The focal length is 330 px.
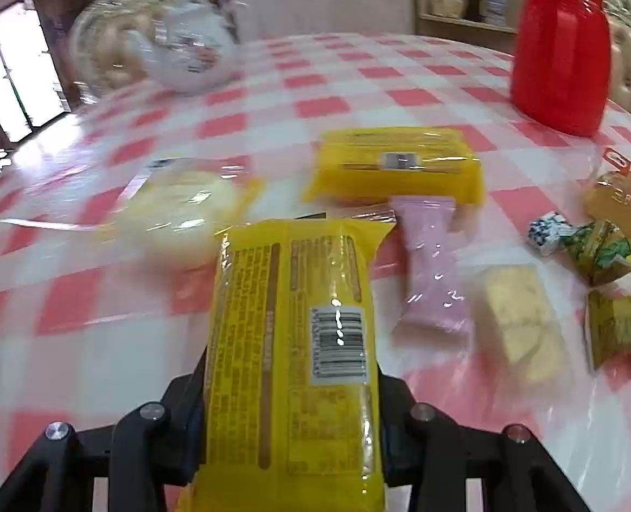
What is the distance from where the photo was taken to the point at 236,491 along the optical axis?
0.07 metres

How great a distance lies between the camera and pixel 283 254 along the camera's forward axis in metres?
0.11

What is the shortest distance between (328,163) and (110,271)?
0.16 meters

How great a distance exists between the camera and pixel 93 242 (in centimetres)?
22.2

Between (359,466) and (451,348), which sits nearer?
(359,466)

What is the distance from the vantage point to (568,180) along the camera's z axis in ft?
0.75

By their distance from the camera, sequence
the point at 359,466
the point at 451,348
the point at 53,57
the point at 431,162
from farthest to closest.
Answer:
the point at 53,57
the point at 431,162
the point at 451,348
the point at 359,466

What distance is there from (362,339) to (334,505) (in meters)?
0.04

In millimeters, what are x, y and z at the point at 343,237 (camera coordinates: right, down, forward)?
(9, -6, 112)

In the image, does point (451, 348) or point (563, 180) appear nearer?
point (451, 348)

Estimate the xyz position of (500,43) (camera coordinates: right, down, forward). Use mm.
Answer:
(615, -690, 797)

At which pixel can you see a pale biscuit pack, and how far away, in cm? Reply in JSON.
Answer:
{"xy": [523, 322], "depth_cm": 13.0}

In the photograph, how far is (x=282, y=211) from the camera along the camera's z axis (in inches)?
8.80

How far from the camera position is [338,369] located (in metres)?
0.08

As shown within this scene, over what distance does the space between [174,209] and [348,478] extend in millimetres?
155

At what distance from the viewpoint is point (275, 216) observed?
22.0 centimetres

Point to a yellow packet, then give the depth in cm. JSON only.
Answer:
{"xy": [292, 360], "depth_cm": 8.6}

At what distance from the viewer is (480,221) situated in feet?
0.66

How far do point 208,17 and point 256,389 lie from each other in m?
0.50

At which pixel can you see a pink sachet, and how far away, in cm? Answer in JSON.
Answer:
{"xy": [433, 267], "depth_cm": 15.6}
